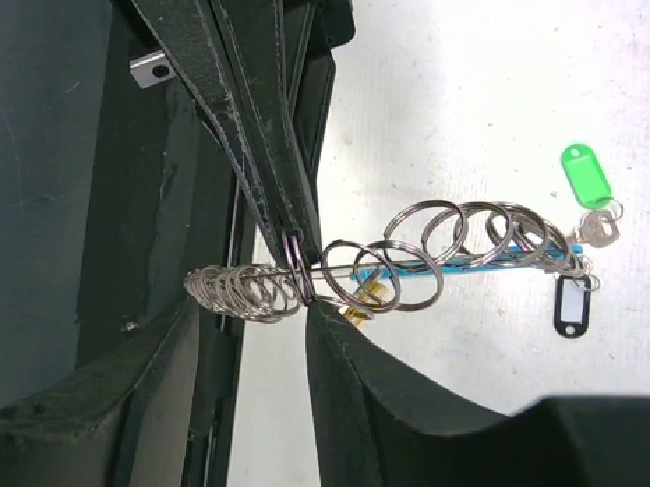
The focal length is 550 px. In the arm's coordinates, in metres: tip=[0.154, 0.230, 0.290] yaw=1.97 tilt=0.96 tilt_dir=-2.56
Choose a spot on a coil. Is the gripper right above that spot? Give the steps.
Coil: pixel (282, 290)
Spot straight below the gripper: (350, 293)
Offset right in the image ≈ 0.004 m
Offset up in the image ≈ 0.006 m
Image right, in the arm's axes = (cos(yaw), sin(yaw)) = (cos(1.97), sin(1.97)) = (-0.389, 0.921)
Image up, in the arm's axes = (-sin(yaw), cos(yaw)) = (-0.921, -0.389)
Move = offset right × image right + offset up × image up = 0.004 × (-0.389, 0.921) + 0.006 × (-0.921, -0.389) = (-0.007, 0.001) m
New position = tip + move = (0.154, 0.230) + (-0.007, 0.001) = (0.147, 0.231) m
Length of the move = √((-0.007)² + 0.001²) = 0.007 m
Lined up (within 0.02 m)? 0.007 < 0.02, so yes
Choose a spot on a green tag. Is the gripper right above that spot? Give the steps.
Green tag: pixel (582, 169)
Spot straight below the gripper: (350, 293)
Offset right in the image ≈ 0.166 m
Offset up in the image ≈ 0.090 m
Image right, in the arm's axes = (cos(yaw), sin(yaw)) = (cos(1.97), sin(1.97)) = (-0.389, 0.921)
Image up, in the arm's axes = (-sin(yaw), cos(yaw)) = (-0.921, -0.389)
Move = offset right × image right + offset up × image up = 0.166 × (-0.389, 0.921) + 0.090 × (-0.921, -0.389) = (-0.147, 0.118) m
New position = tip + move = (0.154, 0.230) + (-0.147, 0.118) = (0.007, 0.348) m
Length of the move = √((-0.147)² + 0.118²) = 0.189 m
Lined up (within 0.02 m)? 0.189 ≥ 0.02, so no
